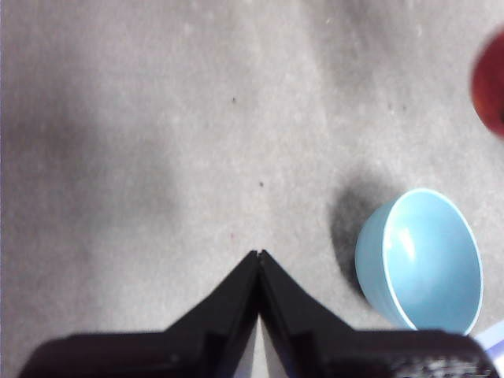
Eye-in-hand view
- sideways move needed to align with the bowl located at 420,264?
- 15.4 centimeters to the right.
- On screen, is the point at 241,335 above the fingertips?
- No.
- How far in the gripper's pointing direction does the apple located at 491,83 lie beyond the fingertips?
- ~11.6 centimeters.
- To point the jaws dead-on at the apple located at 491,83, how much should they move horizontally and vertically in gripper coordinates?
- 14.4 centimeters to the right, then 5.6 centimeters up.
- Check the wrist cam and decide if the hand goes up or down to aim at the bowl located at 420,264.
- Down.
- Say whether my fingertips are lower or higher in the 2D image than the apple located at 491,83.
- Lower.
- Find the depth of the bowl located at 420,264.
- ~34.0 centimeters.
